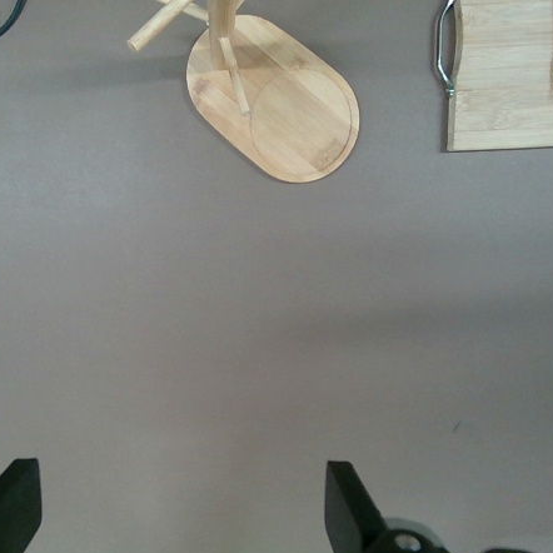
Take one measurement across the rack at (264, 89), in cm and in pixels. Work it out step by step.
Physical span ≈ 13.1 cm
Opposite edges: (212, 125), (289, 37)
Apparent span = √((289 - 212)² + (125 - 37)²) = 117 px
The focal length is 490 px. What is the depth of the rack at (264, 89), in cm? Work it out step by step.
Depth = focal length × physical span / apparent span = 490 × 13.1 / 117 = 54.9 cm
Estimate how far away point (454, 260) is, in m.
0.607
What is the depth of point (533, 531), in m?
0.681
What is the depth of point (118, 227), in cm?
60.5
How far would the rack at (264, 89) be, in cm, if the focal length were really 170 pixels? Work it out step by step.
Depth = focal length × physical span / apparent span = 170 × 13.1 / 117 = 19.0 cm
